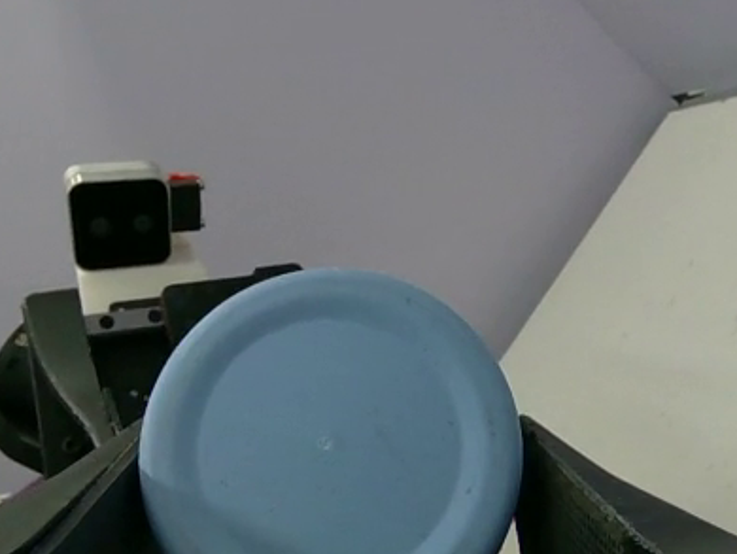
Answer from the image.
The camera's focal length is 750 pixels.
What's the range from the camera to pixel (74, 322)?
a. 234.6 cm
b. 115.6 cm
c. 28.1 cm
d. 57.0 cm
c
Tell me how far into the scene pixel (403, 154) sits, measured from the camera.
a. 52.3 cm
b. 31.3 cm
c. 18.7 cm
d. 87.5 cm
d
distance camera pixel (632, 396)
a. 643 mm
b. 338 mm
a
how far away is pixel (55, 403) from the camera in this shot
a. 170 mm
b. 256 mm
b
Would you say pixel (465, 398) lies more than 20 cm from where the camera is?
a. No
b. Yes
a
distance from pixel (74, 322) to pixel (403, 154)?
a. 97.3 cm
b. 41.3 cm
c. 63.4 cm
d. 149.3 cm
c
